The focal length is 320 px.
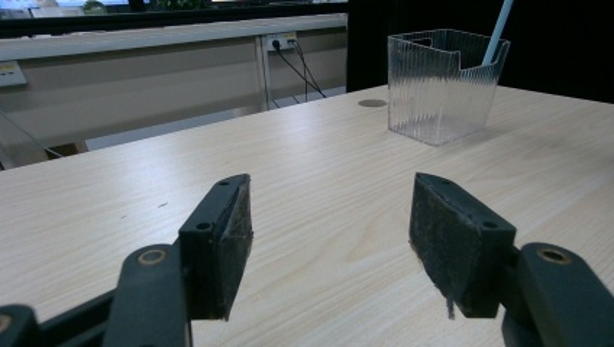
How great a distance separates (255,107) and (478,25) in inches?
41.29

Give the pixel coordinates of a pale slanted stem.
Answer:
[498,29]

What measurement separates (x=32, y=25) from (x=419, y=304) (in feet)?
3.464

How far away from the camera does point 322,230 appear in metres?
0.240

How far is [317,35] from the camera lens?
1649 millimetres

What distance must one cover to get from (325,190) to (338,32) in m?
1.623

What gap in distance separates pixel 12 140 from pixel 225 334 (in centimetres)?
148.2

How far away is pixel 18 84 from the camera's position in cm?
112.0

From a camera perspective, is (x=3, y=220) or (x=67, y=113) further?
(x=67, y=113)

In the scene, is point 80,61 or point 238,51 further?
point 238,51

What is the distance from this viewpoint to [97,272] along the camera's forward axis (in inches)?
8.34

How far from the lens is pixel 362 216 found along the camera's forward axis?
0.833ft

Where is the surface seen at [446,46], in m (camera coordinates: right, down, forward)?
(0.182, -0.166, 0.408)

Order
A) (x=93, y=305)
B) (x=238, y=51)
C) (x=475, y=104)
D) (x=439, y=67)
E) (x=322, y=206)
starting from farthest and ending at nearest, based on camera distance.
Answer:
(x=238, y=51), (x=475, y=104), (x=439, y=67), (x=322, y=206), (x=93, y=305)

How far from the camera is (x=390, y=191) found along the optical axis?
0.930 ft

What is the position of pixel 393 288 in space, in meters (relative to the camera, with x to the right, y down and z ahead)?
(0.052, 0.069, 0.189)

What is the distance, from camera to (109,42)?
120.1 cm

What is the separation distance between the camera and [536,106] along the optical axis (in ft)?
1.557
